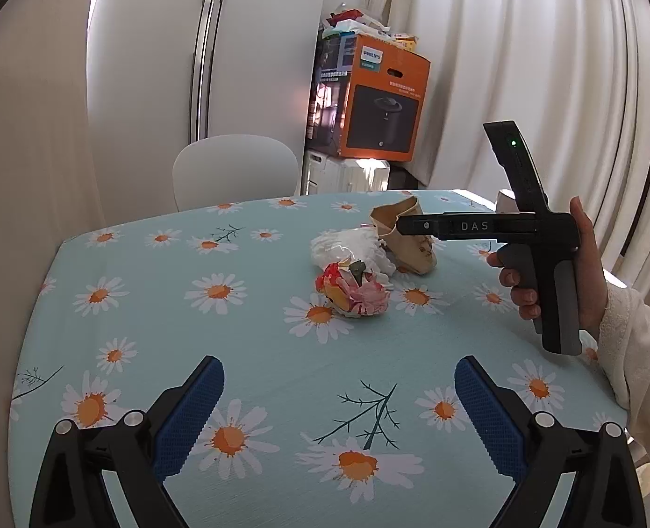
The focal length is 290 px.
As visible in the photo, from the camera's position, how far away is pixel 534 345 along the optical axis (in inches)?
9.16

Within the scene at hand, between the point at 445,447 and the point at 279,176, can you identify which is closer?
the point at 445,447

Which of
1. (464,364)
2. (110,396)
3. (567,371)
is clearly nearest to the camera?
(464,364)

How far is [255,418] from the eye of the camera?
6.20 inches

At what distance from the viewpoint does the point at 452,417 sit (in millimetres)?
166

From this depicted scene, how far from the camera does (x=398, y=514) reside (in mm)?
108

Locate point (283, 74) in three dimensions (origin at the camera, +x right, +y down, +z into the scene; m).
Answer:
(-0.186, -0.814, 1.041)

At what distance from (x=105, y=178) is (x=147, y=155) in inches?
7.78

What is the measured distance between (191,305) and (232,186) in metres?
0.645

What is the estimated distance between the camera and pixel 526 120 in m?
0.801

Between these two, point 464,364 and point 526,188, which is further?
point 526,188

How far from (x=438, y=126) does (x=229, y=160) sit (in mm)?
982

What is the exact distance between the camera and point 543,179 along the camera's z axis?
80.4 centimetres

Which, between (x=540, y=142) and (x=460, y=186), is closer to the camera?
(x=540, y=142)

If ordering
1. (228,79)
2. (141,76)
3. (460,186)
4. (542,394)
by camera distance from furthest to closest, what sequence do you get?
1. (460,186)
2. (228,79)
3. (141,76)
4. (542,394)

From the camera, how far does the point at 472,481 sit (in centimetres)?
12.2

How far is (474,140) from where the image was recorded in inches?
40.70

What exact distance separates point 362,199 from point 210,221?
0.293 m

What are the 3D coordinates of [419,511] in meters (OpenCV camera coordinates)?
(0.051, 0.136, 0.108)

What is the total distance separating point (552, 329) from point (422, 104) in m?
1.289

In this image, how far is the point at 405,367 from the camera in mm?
206

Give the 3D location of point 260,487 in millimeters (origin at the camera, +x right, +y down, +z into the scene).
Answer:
(-37, 119, 119)

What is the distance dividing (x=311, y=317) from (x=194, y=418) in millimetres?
169
